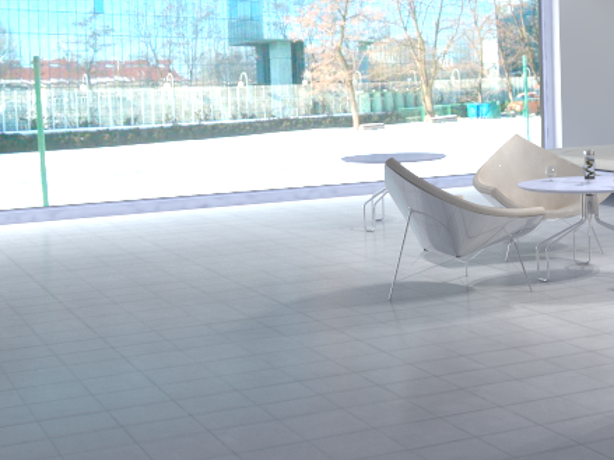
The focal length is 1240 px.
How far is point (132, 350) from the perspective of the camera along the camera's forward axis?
5815mm

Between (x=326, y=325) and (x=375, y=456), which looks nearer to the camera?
(x=375, y=456)

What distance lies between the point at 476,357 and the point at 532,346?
1.00ft

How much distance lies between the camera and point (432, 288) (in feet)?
22.7

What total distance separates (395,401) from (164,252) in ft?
14.2

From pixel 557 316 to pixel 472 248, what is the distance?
29.6 inches

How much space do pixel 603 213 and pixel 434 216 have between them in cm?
369

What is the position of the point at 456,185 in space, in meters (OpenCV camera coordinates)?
(1.49, -0.44, 12.31)

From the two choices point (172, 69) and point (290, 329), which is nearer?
point (290, 329)

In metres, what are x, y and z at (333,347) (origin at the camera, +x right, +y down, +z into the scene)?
(0.12, 0.52, 5.64)

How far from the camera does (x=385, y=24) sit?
13.6 meters

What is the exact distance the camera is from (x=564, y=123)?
12.5 m

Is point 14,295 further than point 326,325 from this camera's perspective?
Yes

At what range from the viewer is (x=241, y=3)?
512 inches

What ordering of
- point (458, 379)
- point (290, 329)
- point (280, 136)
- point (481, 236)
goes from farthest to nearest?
point (280, 136)
point (481, 236)
point (290, 329)
point (458, 379)

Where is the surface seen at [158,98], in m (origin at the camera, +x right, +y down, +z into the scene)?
(-1.49, -1.34, 12.82)

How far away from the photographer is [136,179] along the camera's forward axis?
505 inches

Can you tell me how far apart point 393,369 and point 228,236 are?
4382 mm

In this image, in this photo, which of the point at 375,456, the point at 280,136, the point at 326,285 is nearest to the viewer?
the point at 375,456

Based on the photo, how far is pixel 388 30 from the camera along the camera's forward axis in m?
13.6

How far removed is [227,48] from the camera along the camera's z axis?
1301cm

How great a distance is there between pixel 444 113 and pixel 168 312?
310 inches

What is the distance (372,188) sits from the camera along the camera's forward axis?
39.3ft
